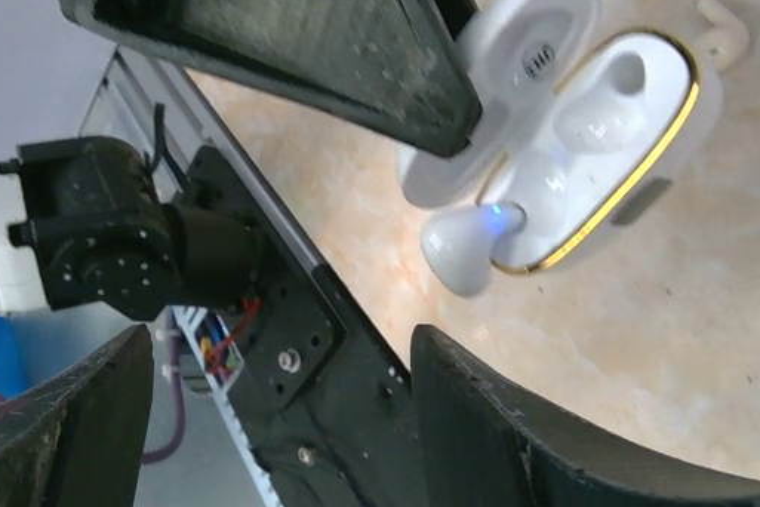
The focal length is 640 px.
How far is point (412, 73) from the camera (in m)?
0.119
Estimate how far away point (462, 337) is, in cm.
30.5
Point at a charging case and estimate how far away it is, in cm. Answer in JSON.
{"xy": [597, 120], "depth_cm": 12.0}
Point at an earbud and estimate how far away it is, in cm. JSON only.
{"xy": [462, 232], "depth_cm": 12.8}
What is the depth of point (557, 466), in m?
0.073
